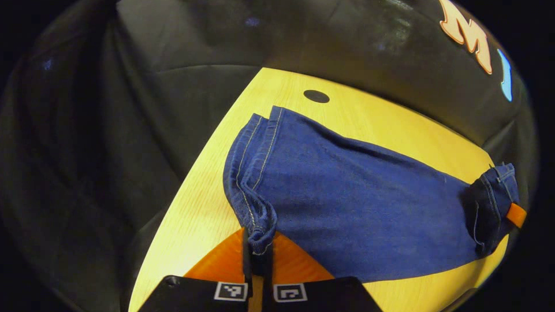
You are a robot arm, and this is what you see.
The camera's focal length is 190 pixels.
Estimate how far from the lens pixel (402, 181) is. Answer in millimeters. 197 mm
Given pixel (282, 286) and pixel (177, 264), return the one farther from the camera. pixel (177, 264)
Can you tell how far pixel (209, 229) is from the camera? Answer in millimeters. 132 mm
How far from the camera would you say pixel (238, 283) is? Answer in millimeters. 59 mm
